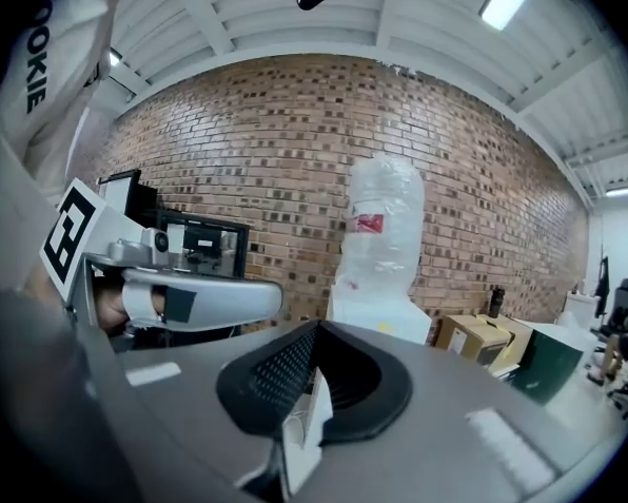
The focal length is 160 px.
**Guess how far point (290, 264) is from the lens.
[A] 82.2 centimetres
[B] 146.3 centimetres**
A

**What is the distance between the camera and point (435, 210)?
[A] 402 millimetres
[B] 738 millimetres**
B

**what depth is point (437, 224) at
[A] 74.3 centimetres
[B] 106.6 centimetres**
A

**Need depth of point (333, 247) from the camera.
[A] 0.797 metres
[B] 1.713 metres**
A

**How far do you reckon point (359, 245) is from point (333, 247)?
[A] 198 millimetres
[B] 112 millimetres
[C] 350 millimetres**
C

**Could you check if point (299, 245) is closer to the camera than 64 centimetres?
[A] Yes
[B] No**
B

